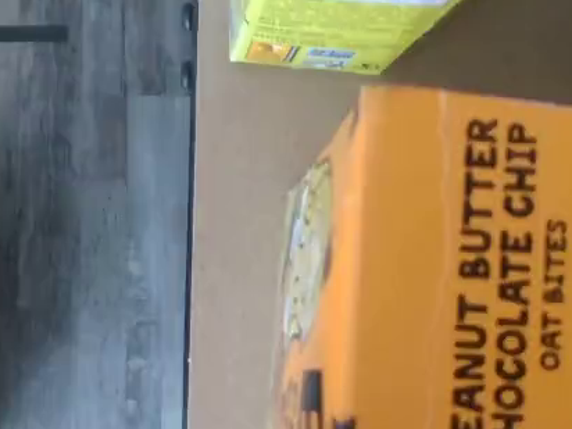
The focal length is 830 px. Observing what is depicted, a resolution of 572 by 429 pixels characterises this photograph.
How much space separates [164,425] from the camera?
3.142ft

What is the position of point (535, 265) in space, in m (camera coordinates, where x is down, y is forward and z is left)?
(0.007, 0.113, -0.033)

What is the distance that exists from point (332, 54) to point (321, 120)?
0.98 inches

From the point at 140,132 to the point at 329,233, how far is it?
2.896ft

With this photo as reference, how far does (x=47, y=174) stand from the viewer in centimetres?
97.2

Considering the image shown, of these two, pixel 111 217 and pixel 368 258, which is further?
pixel 111 217

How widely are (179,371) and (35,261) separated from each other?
209 mm

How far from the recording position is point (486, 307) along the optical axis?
0.367 ft

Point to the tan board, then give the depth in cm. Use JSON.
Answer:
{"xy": [258, 153], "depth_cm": 25.8}

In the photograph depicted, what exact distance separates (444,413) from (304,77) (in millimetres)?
166

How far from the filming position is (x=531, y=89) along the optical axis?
0.878 feet

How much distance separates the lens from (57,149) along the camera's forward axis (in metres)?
0.975

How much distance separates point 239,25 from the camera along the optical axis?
8.94 inches

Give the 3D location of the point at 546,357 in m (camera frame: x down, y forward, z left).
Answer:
(0.019, 0.112, -0.035)

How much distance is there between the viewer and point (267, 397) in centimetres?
25.0

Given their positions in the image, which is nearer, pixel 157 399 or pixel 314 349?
pixel 314 349

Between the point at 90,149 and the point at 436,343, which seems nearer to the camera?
the point at 436,343

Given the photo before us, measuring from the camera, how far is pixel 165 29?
1.000 m
